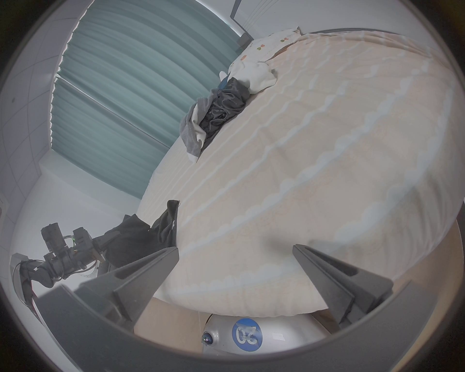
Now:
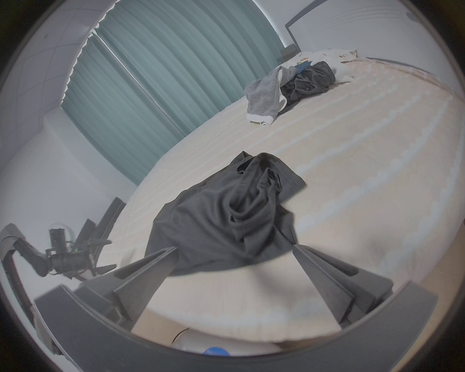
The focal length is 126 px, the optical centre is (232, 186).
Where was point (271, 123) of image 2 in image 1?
[196, 162]
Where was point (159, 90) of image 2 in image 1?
[134, 113]
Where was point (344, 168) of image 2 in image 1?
[198, 224]
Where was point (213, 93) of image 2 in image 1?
[183, 103]
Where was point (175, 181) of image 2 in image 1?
[155, 209]
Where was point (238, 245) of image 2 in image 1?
hidden
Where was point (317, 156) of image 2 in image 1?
[195, 209]
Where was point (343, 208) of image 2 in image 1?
[188, 251]
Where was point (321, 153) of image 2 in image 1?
[197, 207]
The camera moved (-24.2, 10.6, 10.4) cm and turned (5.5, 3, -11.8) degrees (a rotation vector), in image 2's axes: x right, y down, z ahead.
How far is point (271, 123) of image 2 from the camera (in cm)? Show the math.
In image 1: (196, 162)
Lens distortion: too large to triangulate
Depth by eye ≈ 32.6 cm
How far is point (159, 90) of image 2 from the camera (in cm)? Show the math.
In image 1: (134, 113)
Lens distortion: too large to triangulate
Depth by eye ≈ 121.7 cm
